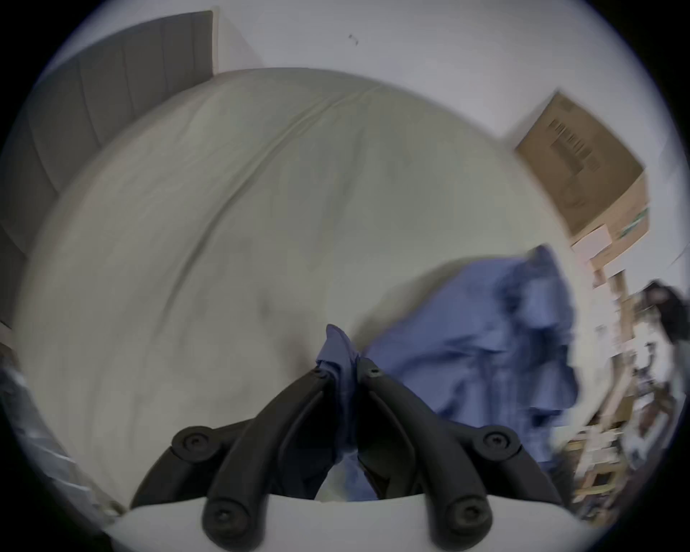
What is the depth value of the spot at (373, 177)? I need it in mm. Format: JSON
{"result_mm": 224}
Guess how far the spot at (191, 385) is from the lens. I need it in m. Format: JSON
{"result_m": 0.100}
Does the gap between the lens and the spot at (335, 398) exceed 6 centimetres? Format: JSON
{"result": true}
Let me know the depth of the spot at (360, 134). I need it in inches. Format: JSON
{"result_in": 10.9}
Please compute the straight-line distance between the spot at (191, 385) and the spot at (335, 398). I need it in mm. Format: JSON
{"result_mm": 102}
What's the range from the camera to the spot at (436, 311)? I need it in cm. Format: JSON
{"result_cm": 15.3}
